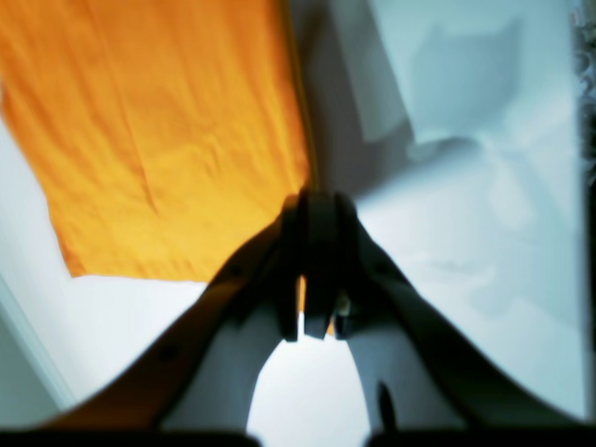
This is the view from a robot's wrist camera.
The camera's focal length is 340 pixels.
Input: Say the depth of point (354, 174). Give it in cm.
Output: Its depth is about 20.2 centimetres.
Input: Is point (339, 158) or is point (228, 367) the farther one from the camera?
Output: That would be point (339, 158).
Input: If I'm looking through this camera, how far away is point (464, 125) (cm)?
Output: Point (464, 125) sits about 16.2 centimetres away.
